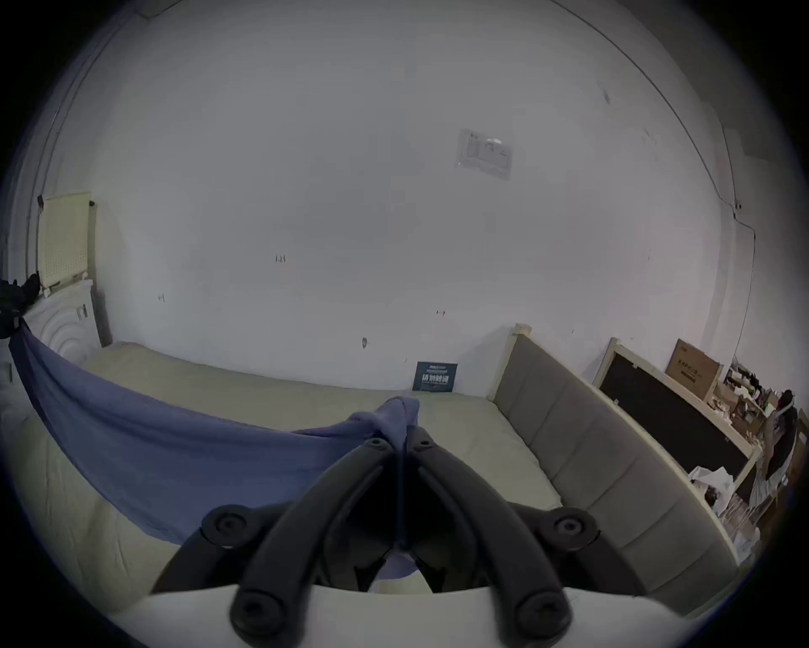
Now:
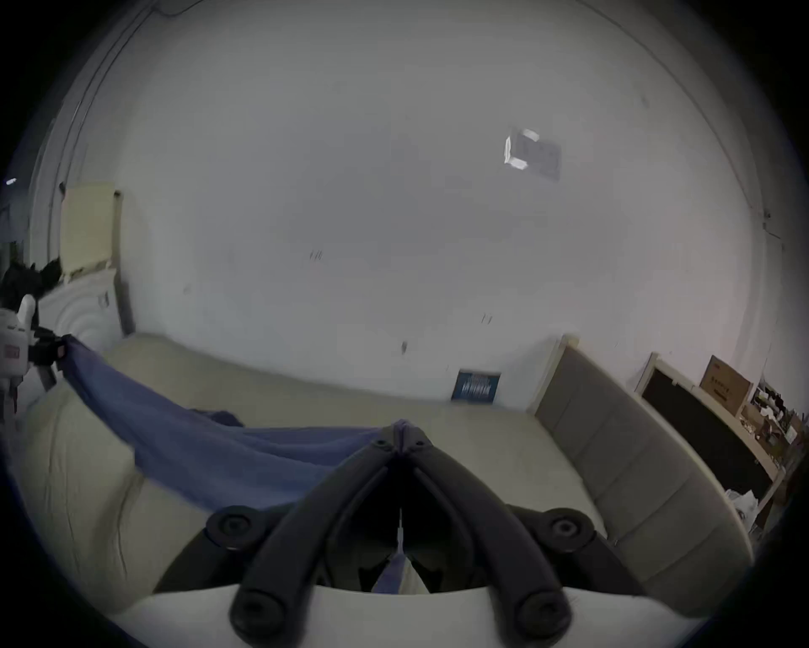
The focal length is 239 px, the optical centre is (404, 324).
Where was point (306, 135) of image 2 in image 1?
[268, 145]
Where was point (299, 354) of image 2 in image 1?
[268, 353]
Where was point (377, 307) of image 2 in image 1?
[337, 306]
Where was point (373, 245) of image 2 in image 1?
[331, 249]
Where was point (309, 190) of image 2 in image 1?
[271, 199]
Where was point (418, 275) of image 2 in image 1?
[374, 275]
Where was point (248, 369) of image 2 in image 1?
[222, 371]
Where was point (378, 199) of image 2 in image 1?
[335, 206]
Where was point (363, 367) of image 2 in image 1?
[328, 363]
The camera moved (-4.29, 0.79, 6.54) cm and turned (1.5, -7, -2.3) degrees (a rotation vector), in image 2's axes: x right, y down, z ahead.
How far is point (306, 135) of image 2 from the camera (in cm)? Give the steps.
Same point in image 1: (268, 145)
Lens distortion: too large to triangulate
Depth by eye ≈ 57.8 cm
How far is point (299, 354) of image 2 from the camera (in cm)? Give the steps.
Same point in image 1: (268, 353)
Lens distortion: too large to triangulate
Depth by eye ≈ 84.0 cm
